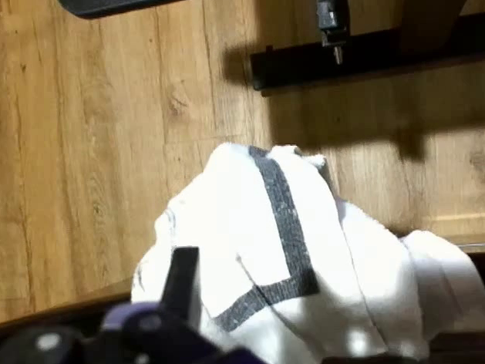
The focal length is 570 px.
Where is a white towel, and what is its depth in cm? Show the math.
Location: (321, 288)
Endpoints: (172, 199), (433, 335)
Span in pixels = sqrt((433 - 172)**2 + (335 - 199)**2) = 294 px
True span ~ 15.7 cm
Distance = focal length * true span / span in pixels = 570 * 15.7 / 294 = 30.4 cm
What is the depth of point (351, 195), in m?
1.14
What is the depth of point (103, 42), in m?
1.24
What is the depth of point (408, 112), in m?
1.11
